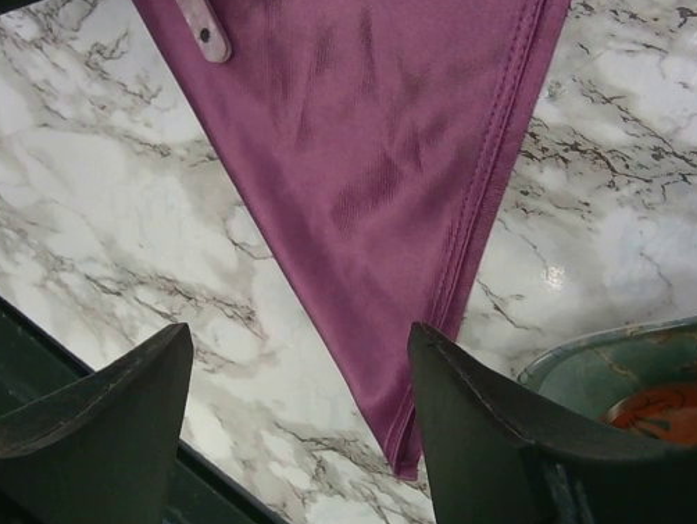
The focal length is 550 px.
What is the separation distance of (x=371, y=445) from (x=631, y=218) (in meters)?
0.163

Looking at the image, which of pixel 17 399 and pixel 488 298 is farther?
pixel 17 399

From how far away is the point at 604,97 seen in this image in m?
0.192

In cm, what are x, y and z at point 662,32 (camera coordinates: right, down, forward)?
(10.1, -7.4, 18.0)

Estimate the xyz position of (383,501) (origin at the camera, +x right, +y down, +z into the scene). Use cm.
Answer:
(1.8, 12.6, 28.8)

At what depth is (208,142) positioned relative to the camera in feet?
0.843

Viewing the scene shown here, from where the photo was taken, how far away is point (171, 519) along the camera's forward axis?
1.229ft

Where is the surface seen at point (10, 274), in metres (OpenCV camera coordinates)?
(-0.236, 0.009, 0.366)

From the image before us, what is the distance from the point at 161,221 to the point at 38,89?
10.8cm

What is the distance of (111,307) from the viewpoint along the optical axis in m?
0.332

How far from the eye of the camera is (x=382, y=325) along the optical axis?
0.249 meters

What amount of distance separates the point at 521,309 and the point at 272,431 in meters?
0.158

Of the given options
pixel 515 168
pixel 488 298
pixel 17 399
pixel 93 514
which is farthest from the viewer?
pixel 17 399

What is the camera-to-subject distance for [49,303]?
357mm

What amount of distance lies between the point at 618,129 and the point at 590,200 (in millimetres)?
26

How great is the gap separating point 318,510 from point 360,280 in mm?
150

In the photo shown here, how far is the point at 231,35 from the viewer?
240mm

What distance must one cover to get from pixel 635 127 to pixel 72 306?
328mm

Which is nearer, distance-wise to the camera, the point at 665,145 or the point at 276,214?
the point at 665,145

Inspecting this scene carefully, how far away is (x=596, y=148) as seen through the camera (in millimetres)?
197

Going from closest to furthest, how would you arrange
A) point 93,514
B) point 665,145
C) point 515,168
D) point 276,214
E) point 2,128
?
point 93,514 → point 665,145 → point 515,168 → point 276,214 → point 2,128

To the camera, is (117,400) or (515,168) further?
(515,168)

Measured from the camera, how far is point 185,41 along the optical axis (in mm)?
246
